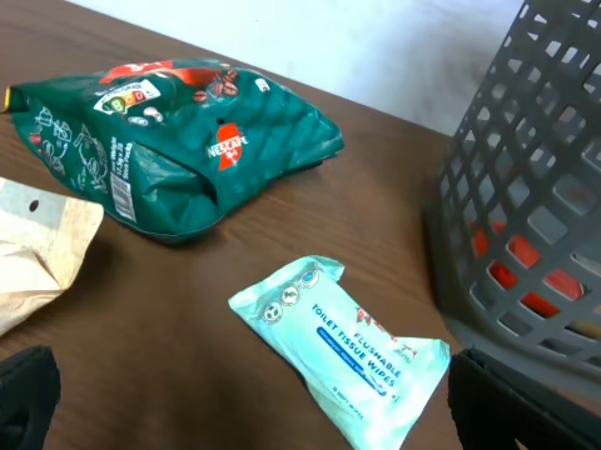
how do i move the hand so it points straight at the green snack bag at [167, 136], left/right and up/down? 2.3 inches to the left, then 0.2 inches up
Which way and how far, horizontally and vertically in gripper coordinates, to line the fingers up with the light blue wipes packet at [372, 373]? 2.6 inches to the right, then 3.8 inches down
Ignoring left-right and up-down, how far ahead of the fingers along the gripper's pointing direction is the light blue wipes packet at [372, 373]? 3.6 inches
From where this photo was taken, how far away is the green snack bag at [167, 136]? 10.9 inches
